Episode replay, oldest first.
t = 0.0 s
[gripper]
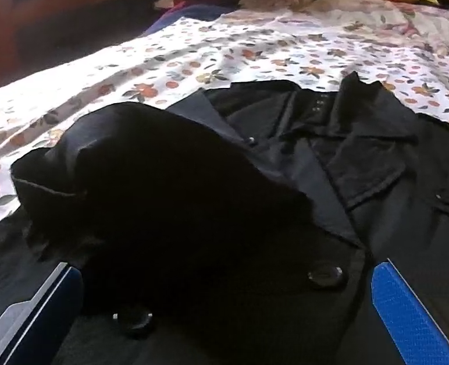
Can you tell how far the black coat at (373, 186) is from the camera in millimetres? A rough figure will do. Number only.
313
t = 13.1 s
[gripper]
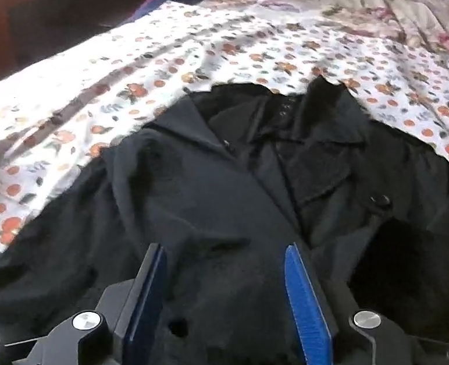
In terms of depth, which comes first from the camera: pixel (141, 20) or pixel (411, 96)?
pixel (411, 96)
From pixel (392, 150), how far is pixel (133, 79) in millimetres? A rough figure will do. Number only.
451
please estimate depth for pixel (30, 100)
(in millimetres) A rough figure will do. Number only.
591
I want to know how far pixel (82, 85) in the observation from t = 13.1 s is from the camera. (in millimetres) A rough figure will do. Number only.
628
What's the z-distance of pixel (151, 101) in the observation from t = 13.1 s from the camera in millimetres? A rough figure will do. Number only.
572
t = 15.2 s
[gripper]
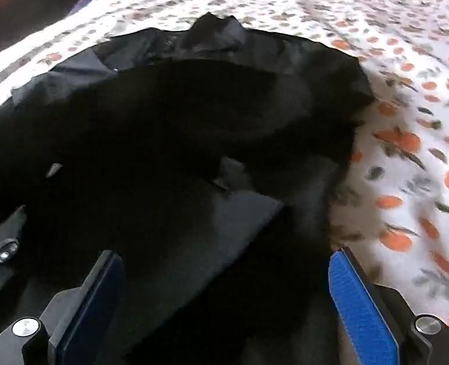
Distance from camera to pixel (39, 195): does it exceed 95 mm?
Yep
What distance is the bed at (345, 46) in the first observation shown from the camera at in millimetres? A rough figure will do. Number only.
779
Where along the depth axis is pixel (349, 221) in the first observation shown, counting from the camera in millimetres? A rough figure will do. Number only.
277
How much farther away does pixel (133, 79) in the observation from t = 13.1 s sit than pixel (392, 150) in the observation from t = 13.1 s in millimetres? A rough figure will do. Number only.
161
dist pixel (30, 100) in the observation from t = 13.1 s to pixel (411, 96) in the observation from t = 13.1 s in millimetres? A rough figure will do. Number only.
726
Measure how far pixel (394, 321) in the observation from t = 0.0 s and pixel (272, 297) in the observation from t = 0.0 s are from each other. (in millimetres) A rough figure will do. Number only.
128
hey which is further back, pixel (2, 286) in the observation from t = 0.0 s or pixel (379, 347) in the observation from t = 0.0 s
pixel (2, 286) in the observation from t = 0.0 s
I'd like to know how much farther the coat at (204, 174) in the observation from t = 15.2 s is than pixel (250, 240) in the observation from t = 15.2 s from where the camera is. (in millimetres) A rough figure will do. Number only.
79
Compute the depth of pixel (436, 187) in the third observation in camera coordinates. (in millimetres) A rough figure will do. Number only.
265
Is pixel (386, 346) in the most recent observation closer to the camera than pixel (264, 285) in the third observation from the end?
Yep
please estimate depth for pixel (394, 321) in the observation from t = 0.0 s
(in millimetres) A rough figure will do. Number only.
92
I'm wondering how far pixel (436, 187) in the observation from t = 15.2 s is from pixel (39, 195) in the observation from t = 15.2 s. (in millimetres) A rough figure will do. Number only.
310
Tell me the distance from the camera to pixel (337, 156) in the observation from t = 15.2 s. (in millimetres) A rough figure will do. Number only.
288
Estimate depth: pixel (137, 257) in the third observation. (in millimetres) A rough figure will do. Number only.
189
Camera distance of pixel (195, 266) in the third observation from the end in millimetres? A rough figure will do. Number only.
230
